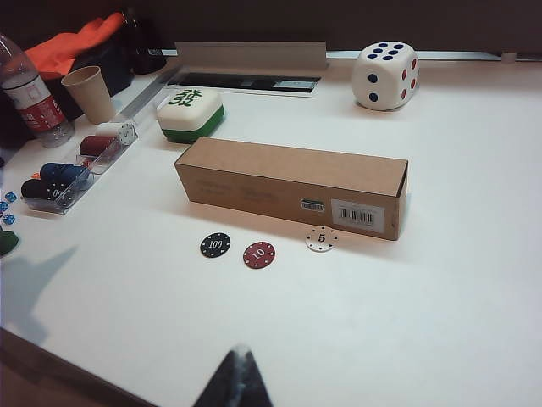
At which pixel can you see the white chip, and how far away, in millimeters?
[321, 240], 455 millimeters

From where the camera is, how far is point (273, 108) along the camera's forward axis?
70.3 centimetres

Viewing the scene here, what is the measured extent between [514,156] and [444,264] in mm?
206

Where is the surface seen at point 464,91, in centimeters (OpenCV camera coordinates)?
(30.8, -18.1, 63.2)

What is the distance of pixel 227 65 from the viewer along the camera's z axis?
869 millimetres

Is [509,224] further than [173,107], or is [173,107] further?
[173,107]

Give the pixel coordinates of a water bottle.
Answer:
(30, 97)

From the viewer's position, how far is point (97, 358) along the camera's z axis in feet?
1.306

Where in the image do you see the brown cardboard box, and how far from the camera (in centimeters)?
(292, 186), 44.8 centimeters

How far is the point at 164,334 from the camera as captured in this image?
1.323ft

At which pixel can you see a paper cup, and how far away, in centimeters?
(89, 94), 73.3 centimeters

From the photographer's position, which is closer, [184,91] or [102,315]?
[102,315]

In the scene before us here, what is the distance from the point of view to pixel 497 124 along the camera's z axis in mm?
557

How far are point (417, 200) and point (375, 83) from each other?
0.740ft

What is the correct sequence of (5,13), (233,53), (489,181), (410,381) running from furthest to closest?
(5,13) → (233,53) → (489,181) → (410,381)

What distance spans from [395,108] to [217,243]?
0.370 metres

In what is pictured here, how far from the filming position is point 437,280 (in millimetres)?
394

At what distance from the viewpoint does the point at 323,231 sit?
0.464 metres

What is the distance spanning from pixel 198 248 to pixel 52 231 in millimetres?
239

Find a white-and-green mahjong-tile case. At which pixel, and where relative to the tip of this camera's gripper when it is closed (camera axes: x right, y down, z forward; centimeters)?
(190, 114), offset (-12.9, -17.9, 53.1)

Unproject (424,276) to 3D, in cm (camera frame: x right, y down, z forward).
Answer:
(15.3, 7.7, 39.9)

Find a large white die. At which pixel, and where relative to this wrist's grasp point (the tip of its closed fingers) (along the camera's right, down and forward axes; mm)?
[385, 75], offset (176, -229, 492)

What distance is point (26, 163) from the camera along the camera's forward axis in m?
0.719
